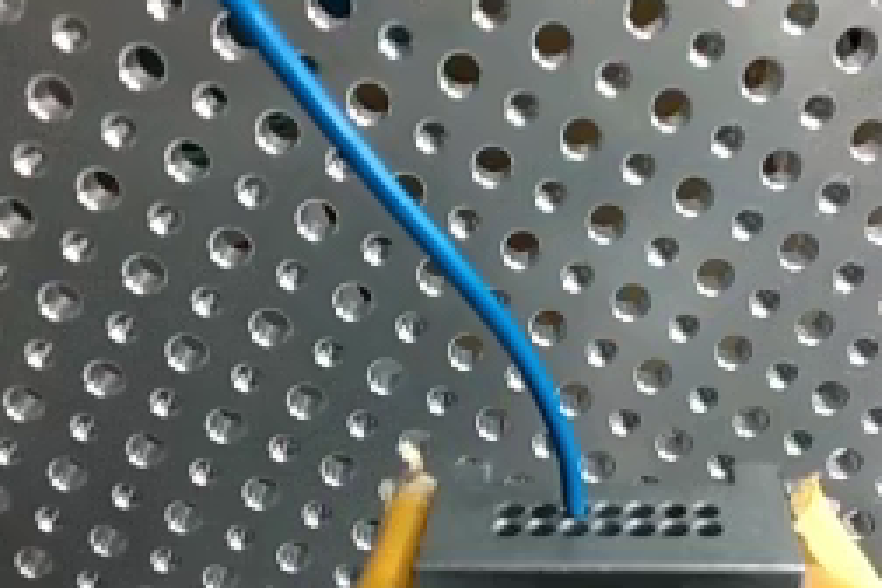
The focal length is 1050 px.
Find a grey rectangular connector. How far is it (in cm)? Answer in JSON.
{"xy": [680, 565], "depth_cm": 11.0}
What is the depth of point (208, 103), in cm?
22.0
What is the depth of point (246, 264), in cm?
23.4
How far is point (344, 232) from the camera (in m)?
0.232
